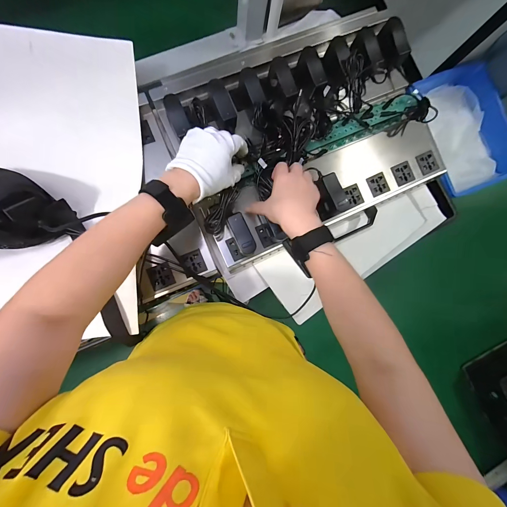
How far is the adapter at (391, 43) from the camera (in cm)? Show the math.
Opposite edges: (387, 20), (401, 66)
True size ≈ 9.1 cm
Apparent size = √((401 − 387)² + (66 − 20)²) = 48 px
Focal length ≈ 250 px
Distance = focal length × true size ÷ apparent size = 250 × 9.1 ÷ 48 = 47.4 cm
